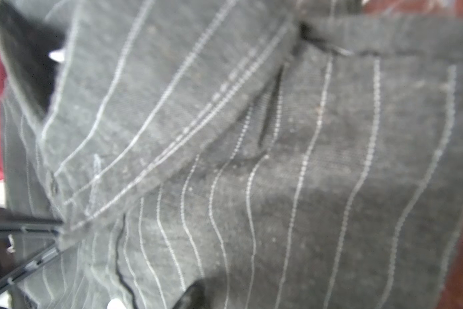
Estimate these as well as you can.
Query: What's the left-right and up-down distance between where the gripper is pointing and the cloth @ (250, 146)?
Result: The move is 0.2 cm to the left and 6.2 cm up.
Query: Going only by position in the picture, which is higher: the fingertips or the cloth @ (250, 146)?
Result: The cloth @ (250, 146) is higher in the picture.
